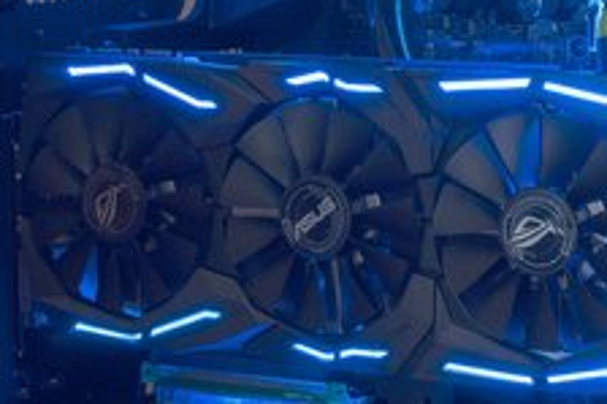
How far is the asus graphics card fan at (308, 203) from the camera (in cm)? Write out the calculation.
Opposite edges: (320, 99), (321, 335)
Real size ~ 9.0 cm
Size in the image = sqrt((321 - 320)**2 + (335 - 99)**2) = 236 px
Focal length ~ 2250 px
Distance from the camera = focal length * real size / size in the image = 2250 * 9.0 / 236 = 85.8 cm
